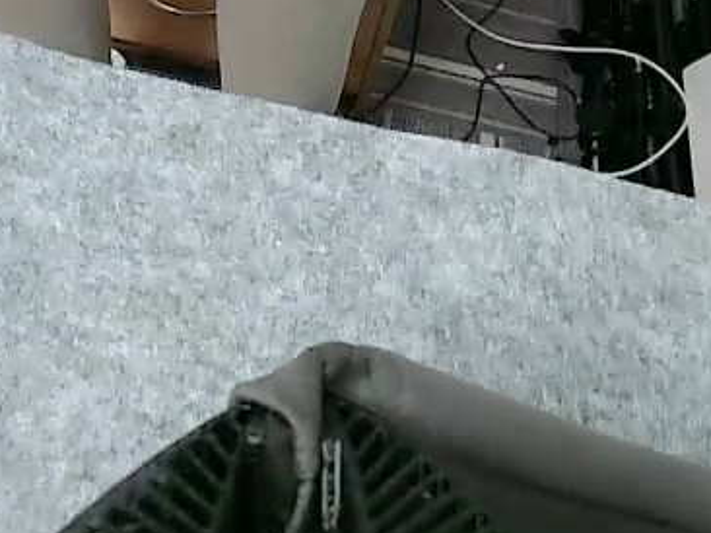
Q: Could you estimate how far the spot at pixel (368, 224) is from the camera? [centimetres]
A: 25.9 cm
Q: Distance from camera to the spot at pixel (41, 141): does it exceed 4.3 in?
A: Yep
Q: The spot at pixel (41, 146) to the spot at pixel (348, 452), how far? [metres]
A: 0.178 m
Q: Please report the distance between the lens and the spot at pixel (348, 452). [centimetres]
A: 11.5 cm
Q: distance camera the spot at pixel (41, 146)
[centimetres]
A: 25.7 cm
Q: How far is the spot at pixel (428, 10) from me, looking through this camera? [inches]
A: 45.8 in
